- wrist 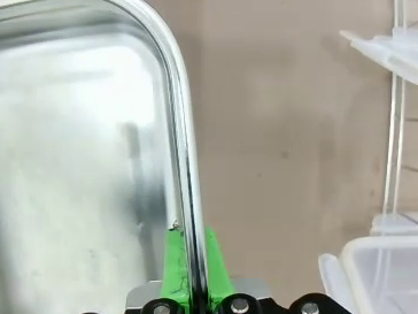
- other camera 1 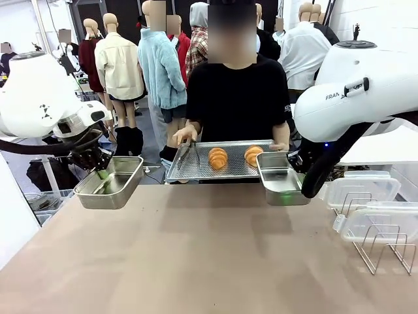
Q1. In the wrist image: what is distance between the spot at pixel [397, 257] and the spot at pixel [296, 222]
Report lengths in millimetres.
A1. 93mm

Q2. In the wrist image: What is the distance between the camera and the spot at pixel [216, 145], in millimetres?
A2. 330mm

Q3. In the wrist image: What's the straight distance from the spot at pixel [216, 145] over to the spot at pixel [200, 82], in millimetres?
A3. 52mm

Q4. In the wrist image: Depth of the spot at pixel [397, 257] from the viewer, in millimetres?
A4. 317mm

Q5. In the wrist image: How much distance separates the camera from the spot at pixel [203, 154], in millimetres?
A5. 331mm

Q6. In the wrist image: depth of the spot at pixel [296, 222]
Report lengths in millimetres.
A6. 328mm

